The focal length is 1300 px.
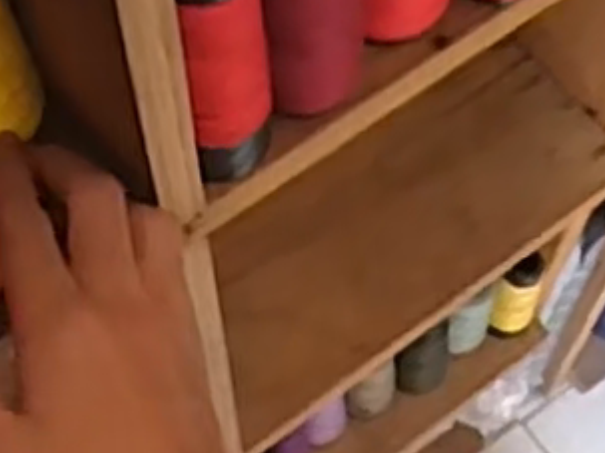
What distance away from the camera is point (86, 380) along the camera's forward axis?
0.377m

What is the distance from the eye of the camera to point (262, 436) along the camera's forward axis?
0.768 metres

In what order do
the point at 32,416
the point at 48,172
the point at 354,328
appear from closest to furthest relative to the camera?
the point at 32,416 → the point at 48,172 → the point at 354,328

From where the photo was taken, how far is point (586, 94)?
828 millimetres

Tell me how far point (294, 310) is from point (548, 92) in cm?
22.3

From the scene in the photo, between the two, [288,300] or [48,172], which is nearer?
[48,172]

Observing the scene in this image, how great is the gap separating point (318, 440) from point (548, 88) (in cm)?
35.5

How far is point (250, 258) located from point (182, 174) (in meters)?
0.358

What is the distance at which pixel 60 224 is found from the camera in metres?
0.415

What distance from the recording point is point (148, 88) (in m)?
0.371

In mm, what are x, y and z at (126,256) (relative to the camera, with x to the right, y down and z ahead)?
(-55, 9, 408)

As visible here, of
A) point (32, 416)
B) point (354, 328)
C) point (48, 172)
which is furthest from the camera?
point (354, 328)

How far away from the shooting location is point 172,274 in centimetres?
41.9

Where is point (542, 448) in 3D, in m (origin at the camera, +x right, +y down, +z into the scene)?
(0.264, 0.244, 1.414)

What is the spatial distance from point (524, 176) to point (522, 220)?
28 mm

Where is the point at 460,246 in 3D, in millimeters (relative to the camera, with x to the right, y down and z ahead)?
(97, 12, 794)

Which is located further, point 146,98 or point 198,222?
point 198,222

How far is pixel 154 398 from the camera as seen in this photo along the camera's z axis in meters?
0.378

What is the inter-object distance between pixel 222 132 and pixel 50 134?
2.78 inches

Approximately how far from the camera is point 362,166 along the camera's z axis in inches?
31.60

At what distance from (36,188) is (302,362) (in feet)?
1.225

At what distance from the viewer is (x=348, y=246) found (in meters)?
0.787

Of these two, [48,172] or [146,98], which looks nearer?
[146,98]
